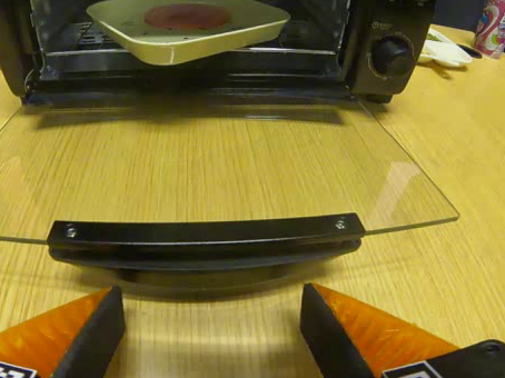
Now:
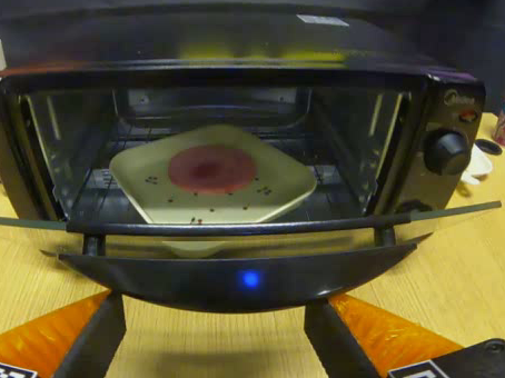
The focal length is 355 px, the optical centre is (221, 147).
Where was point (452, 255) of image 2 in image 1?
[436, 118]
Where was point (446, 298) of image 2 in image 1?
[436, 151]
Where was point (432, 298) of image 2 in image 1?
[420, 148]
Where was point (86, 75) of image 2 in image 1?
out of view
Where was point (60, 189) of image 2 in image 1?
[37, 22]
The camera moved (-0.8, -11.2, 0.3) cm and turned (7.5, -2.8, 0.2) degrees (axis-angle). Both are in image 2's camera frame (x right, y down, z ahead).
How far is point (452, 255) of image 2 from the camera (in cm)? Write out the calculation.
In image 1: (436, 118)
Lens distortion: too large to triangulate
Estimated depth ≈ 27.2 cm
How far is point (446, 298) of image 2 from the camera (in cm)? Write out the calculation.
In image 1: (436, 151)
Lens distortion: too large to triangulate
Estimated depth ≈ 23.1 cm
